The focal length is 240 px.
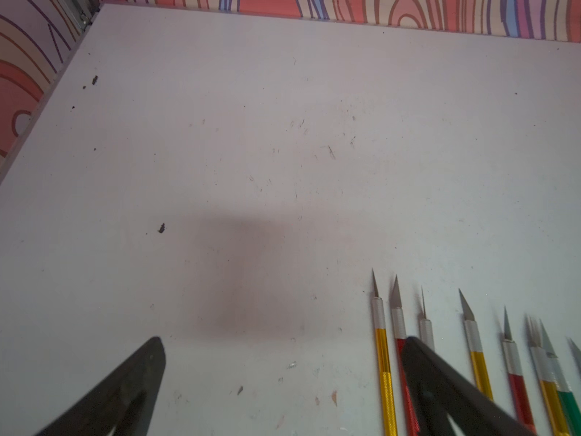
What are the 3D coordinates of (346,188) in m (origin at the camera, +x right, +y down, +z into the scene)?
(0.053, -0.026, 0.236)

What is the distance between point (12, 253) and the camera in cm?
19.0

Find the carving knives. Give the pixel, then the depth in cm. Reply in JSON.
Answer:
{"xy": [475, 351], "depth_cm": 18.5}

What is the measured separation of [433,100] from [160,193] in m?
0.316

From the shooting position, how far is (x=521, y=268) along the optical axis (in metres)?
0.217

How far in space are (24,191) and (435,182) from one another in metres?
0.385

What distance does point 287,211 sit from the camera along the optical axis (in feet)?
0.726

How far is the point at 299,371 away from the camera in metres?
0.174

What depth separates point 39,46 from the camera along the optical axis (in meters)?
0.288

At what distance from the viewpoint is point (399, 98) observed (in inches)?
11.41

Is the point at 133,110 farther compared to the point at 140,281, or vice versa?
the point at 133,110

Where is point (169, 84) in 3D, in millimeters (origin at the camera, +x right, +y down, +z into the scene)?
(-140, -144, 274)

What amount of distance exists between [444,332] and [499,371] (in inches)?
1.64

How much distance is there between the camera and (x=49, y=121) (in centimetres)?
24.2

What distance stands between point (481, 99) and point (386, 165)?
0.536 feet

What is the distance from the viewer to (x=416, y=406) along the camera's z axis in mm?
90

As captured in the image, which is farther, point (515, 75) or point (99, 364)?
point (515, 75)

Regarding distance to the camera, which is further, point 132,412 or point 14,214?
point 14,214
